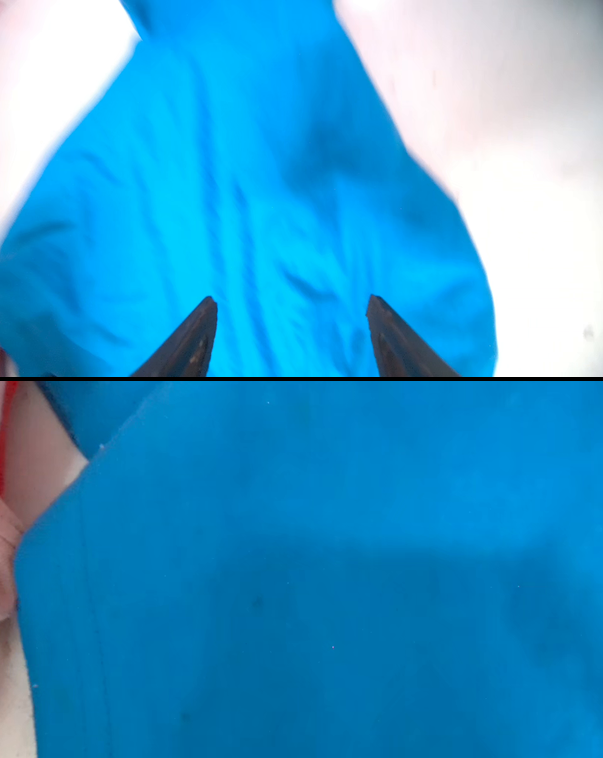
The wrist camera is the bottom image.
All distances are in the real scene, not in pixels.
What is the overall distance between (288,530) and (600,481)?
69mm

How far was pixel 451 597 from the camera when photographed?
0.371 ft

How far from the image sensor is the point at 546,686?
0.357 ft

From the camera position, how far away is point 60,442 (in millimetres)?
137

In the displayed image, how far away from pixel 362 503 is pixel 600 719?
0.230 ft

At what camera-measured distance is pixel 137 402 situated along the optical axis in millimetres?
130

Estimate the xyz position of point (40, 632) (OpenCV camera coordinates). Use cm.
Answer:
(-6.6, 1.6, 12.6)

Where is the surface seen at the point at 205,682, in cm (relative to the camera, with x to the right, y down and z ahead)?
(-2.4, 2.7, 12.1)

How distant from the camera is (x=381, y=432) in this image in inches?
4.52

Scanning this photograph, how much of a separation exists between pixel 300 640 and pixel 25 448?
0.089m

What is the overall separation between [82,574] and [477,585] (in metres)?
0.095

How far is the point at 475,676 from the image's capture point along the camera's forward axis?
112 millimetres

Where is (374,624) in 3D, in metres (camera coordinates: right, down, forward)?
(0.017, 0.013, 0.116)

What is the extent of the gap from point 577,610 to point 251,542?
0.075 m

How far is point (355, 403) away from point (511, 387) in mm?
33

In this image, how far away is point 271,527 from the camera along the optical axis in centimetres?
11.9

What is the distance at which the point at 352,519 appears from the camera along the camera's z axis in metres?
0.117

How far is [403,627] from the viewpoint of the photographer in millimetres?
115
